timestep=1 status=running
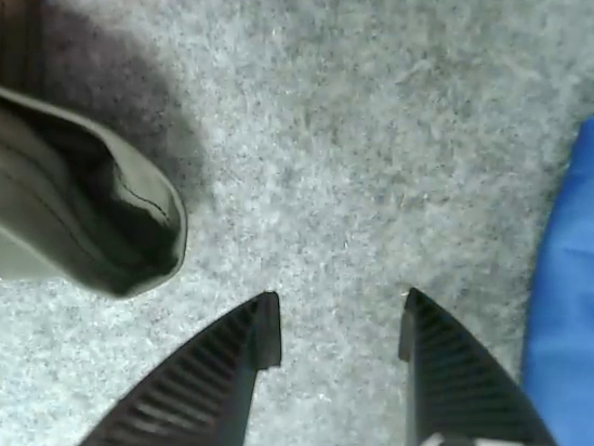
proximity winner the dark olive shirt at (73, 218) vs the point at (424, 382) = point at (424, 382)
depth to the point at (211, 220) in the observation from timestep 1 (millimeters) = 169
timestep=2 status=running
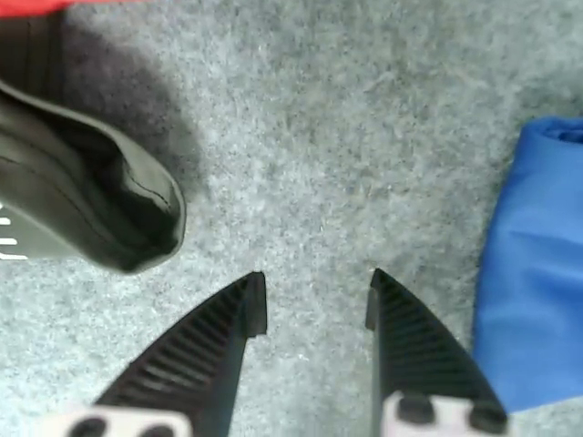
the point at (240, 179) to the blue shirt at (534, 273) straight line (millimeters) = 128
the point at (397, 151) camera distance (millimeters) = 155
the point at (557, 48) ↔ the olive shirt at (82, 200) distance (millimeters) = 163
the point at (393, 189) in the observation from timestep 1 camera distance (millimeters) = 163
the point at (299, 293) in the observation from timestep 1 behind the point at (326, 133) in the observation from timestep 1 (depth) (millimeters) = 31
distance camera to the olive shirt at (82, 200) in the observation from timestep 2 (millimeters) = 132
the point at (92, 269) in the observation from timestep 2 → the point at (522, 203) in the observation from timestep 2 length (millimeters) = 179
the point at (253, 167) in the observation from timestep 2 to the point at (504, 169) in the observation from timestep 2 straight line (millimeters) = 96
